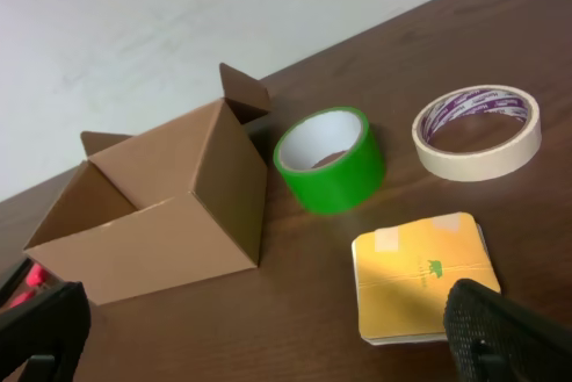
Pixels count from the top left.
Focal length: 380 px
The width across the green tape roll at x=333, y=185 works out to 82 mm.
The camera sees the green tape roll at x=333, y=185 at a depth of 305 mm.
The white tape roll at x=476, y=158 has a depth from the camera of 268 mm.
